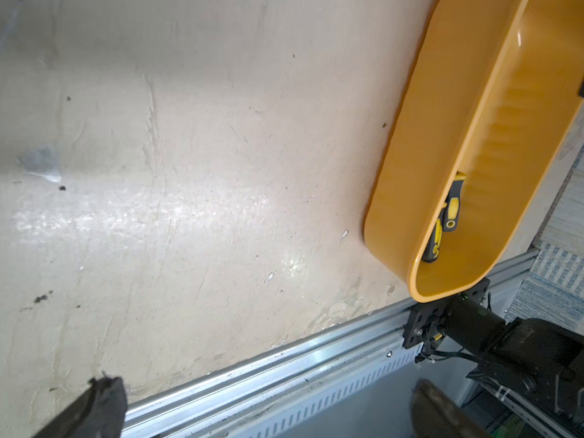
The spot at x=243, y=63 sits 6.5 inches from the camera.
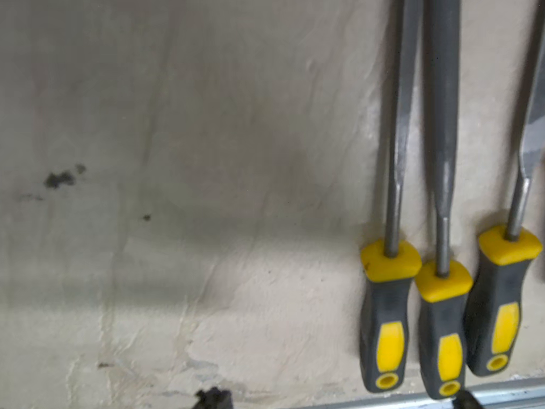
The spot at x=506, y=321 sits 4.1 inches from the camera.
